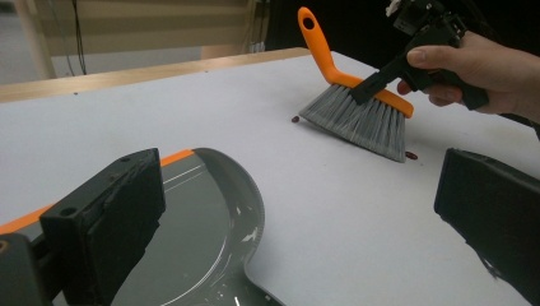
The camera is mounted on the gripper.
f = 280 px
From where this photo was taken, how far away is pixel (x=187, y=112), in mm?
361 millimetres.

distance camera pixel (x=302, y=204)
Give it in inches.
10.1 inches.

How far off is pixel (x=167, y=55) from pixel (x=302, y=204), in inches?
62.9 inches.

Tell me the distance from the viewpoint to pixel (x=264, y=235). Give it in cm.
22.3 centimetres.

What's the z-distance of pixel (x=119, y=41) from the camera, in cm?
139.6 centimetres.

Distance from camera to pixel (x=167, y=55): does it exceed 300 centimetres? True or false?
False.

